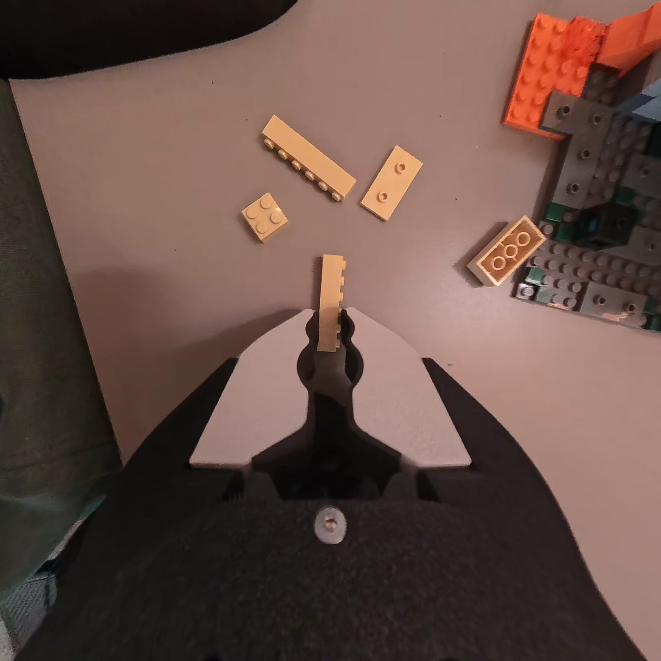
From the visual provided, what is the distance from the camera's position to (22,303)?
0.125m

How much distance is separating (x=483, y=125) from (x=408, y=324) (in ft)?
0.348

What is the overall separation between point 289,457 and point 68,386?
0.135 m

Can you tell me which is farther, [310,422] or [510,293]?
[510,293]

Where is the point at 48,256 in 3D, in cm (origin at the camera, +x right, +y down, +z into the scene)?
(-13.8, -3.6, 13.5)

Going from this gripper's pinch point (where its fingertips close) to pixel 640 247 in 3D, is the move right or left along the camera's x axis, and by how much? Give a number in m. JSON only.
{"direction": "right", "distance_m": 0.158}

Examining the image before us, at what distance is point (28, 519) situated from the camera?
130 mm

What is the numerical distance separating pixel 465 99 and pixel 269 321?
14.8 centimetres

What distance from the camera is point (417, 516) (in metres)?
0.051

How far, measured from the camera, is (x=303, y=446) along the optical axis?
0.071 metres

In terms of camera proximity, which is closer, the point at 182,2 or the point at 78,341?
the point at 182,2

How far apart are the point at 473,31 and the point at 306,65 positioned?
8.2 cm

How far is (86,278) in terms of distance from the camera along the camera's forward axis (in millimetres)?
141

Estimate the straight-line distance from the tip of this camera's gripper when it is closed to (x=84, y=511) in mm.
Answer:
167

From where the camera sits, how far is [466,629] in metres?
0.039

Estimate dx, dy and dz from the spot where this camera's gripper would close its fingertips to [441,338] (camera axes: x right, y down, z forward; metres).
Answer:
(0.060, 0.013, 0.007)

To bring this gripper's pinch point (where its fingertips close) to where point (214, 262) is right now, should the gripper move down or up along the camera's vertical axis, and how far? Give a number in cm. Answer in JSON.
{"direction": "up", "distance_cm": 2.6}

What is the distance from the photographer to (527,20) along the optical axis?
0.440ft

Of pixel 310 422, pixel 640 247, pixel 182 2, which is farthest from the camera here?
pixel 640 247

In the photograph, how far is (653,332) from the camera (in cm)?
15.1

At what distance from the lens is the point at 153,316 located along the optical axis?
5.67 inches

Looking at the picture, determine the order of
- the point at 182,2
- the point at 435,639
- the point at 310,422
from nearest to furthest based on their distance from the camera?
the point at 435,639, the point at 310,422, the point at 182,2

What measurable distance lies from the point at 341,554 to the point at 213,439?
0.129ft

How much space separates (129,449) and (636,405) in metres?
0.285

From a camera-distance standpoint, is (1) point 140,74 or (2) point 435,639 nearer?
(2) point 435,639

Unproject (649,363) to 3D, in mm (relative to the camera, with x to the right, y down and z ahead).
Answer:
(179, 18, 156)

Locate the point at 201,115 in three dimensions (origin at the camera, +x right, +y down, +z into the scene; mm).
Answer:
(-63, -104, 134)
